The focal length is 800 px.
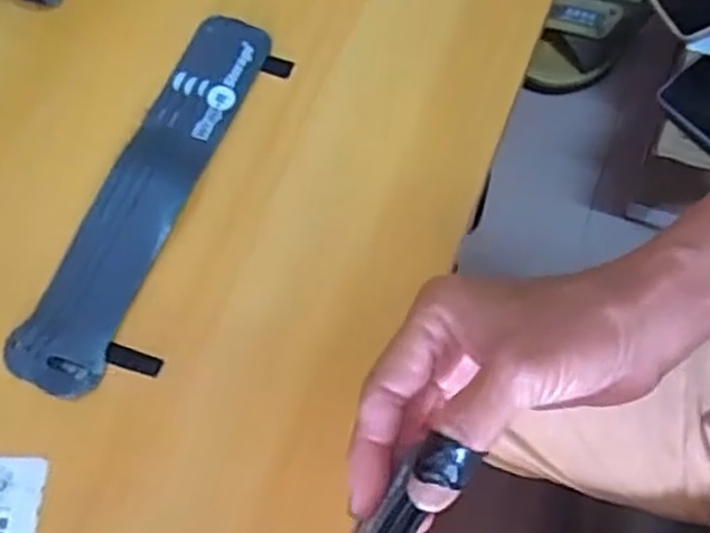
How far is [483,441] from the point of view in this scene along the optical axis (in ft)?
0.83

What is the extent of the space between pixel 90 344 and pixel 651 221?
675mm

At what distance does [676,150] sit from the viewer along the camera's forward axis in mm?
723

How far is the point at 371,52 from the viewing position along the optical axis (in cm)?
45.1

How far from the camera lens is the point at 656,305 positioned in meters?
0.27

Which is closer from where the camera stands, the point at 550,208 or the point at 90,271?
the point at 90,271

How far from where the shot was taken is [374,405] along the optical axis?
0.925 feet

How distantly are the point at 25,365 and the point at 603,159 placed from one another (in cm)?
69.9

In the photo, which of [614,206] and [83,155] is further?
[614,206]

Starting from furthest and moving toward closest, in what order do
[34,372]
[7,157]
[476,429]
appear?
[7,157] > [34,372] > [476,429]

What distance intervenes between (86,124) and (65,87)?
0.115ft

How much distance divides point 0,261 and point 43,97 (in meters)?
0.15

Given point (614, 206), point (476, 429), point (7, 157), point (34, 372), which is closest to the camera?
point (476, 429)

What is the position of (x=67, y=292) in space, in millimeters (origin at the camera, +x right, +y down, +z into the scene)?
(-129, 11, 388)

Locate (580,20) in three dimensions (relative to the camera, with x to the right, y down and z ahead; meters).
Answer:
(0.266, -0.290, 0.905)

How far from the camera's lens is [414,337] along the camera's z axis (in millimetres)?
286

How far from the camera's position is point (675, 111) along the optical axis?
0.72 metres

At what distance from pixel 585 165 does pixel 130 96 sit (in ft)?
1.62

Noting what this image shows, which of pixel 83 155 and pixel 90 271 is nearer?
pixel 90 271

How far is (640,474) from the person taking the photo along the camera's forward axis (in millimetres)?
467

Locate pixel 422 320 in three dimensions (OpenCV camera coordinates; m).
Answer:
(0.025, 0.019, 0.286)

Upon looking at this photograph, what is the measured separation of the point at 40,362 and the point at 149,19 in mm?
373

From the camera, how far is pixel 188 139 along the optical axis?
40.5 cm
